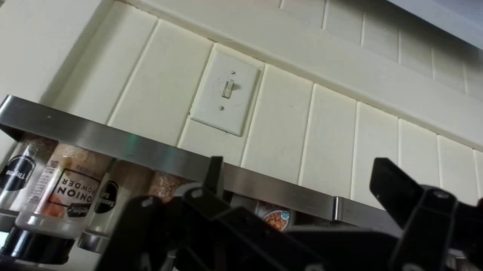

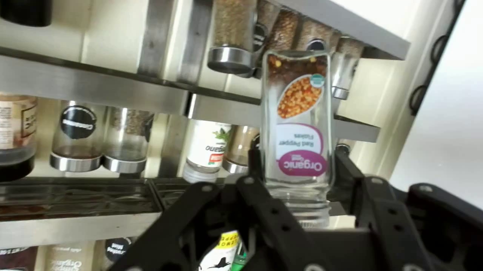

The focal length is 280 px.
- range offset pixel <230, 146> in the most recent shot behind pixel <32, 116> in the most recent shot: 11.5 cm
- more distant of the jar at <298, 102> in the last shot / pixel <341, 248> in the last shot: the jar at <298, 102> in the last shot
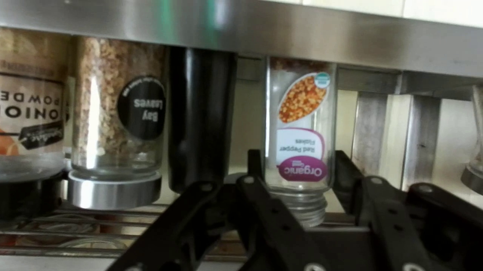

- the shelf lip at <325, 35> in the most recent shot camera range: 12.8 cm
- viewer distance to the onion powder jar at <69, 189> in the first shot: 21.7 cm
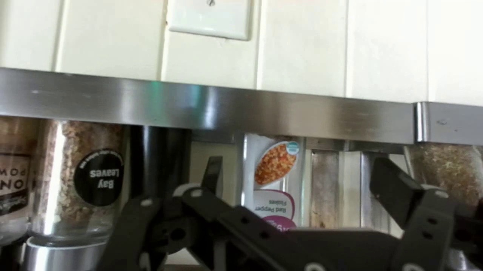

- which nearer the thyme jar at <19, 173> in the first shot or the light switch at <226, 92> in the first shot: the thyme jar
